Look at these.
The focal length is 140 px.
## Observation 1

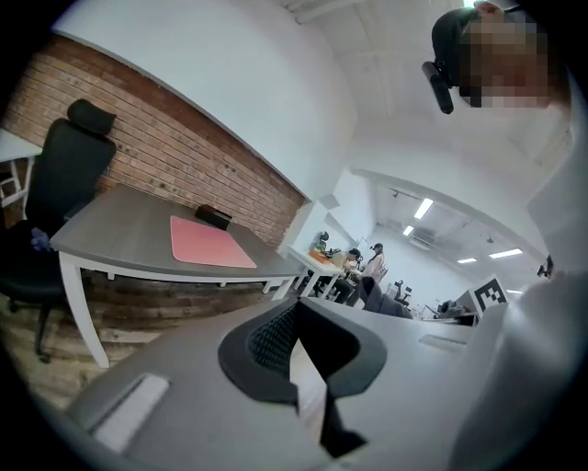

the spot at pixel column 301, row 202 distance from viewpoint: 1.90 m
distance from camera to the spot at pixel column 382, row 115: 1.50 m
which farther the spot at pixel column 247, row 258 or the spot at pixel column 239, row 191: the spot at pixel column 239, row 191
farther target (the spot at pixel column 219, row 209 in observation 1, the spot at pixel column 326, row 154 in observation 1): the spot at pixel column 326, row 154 in observation 1
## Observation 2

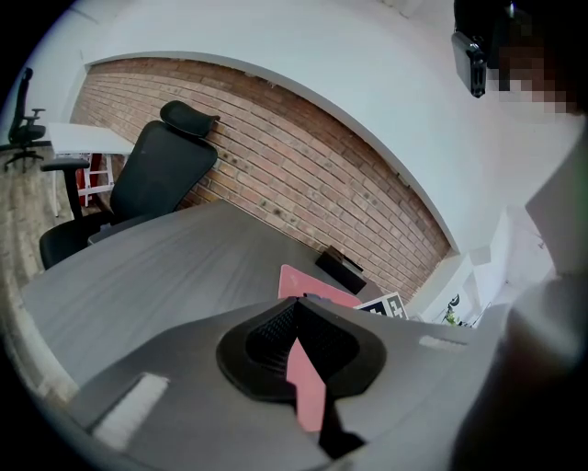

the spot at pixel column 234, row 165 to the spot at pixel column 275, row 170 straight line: 0.22 m
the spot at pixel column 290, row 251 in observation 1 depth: 1.68 m
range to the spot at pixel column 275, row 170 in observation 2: 0.68 m
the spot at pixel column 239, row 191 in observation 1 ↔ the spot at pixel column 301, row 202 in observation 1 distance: 0.93 m
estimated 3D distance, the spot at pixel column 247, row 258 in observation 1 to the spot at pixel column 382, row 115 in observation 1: 2.58 m
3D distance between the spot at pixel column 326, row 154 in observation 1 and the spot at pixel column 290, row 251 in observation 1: 1.31 m
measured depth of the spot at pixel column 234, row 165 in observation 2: 0.66 m
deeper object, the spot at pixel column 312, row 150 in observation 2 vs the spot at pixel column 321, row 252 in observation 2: the spot at pixel column 321, row 252 in observation 2
